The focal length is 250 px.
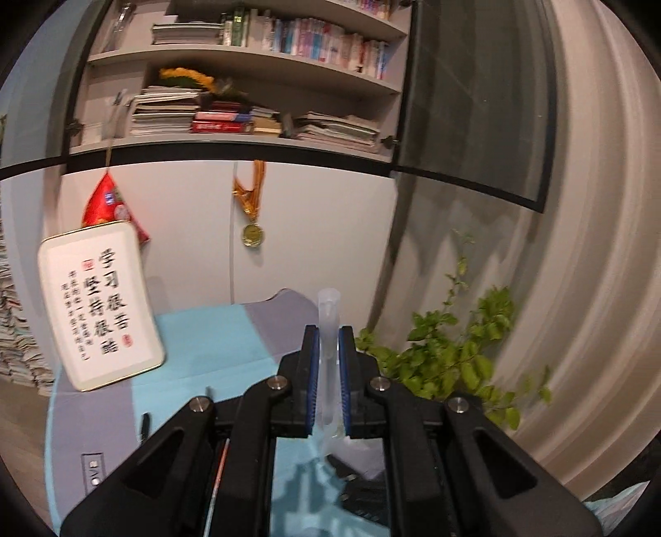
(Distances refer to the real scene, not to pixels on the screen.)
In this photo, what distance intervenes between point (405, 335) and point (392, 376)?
1.384 feet

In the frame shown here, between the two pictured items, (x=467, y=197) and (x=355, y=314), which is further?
(x=355, y=314)

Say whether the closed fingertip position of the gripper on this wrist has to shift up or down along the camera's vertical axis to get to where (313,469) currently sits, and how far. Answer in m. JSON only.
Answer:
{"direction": "down", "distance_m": 0.208}

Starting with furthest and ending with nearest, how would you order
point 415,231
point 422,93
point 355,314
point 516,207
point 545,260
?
point 355,314, point 415,231, point 422,93, point 516,207, point 545,260

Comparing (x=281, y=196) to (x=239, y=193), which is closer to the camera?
(x=239, y=193)

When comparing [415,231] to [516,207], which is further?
[415,231]

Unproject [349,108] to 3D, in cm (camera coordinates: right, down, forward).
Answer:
(7.4, -66.5, 89.2)

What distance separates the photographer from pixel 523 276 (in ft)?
1.919

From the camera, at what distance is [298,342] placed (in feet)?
1.515

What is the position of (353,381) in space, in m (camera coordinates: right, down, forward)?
(0.008, 0.040, 0.085)

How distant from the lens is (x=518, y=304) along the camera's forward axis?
23.08 inches

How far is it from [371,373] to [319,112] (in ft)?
3.287

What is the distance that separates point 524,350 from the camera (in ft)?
1.812

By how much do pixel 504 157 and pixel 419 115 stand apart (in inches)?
13.83

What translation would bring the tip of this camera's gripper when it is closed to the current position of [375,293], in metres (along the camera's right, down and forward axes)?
(0.173, 0.057, 0.865)

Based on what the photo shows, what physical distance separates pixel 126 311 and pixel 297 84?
889mm

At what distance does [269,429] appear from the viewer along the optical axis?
0.211 ft

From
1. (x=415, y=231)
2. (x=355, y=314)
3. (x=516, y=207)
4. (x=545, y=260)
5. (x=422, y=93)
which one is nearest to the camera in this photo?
(x=545, y=260)

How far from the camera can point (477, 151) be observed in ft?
1.833

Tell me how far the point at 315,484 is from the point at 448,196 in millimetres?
816

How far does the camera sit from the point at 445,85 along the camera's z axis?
23.26 inches

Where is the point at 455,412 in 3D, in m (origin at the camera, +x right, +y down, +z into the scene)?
(0.039, 0.045, 0.065)

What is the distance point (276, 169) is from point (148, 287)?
0.482 metres

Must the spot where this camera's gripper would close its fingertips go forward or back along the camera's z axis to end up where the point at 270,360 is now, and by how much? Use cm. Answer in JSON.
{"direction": "forward", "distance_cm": 27.5}

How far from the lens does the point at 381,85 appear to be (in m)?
0.664

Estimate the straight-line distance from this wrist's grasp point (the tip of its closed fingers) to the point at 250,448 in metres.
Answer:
0.083

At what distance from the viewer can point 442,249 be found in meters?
0.770
